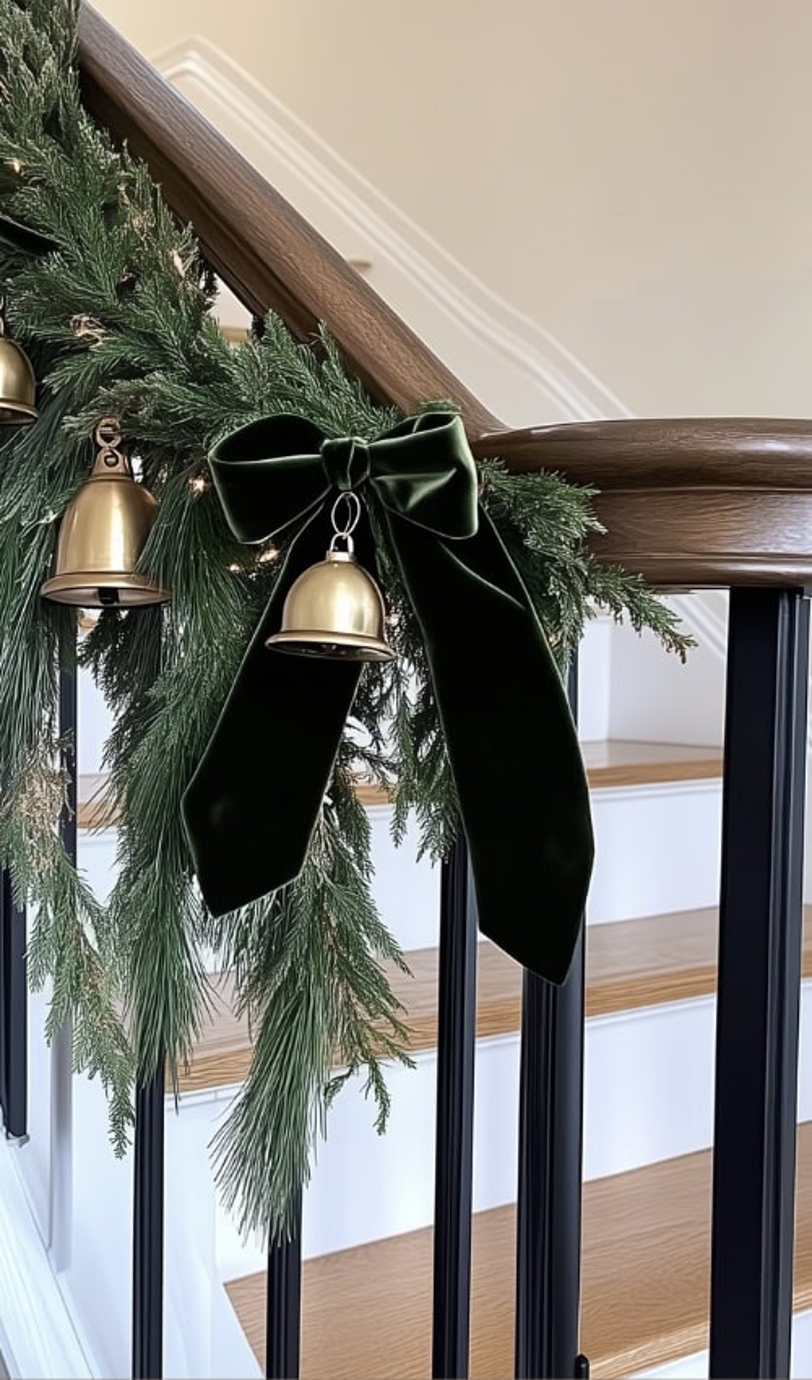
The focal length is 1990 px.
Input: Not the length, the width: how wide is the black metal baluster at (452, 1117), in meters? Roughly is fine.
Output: about 0.02 meters
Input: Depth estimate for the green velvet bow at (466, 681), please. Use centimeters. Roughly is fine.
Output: about 88 centimeters
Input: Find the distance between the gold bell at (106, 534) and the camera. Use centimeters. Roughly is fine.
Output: about 96 centimeters
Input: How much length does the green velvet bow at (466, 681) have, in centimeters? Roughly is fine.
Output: about 27 centimeters
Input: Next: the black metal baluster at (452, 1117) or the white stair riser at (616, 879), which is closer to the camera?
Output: the black metal baluster
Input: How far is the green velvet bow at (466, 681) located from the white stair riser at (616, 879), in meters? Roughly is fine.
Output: about 1.17 meters
